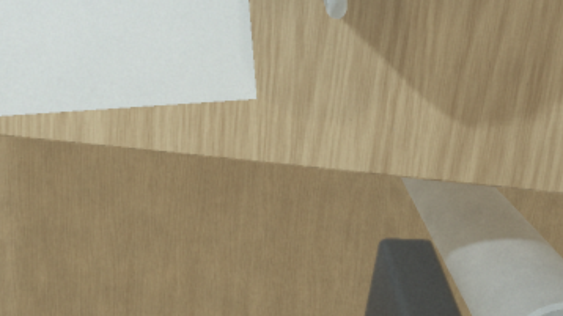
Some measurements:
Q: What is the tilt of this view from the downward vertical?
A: around 17°
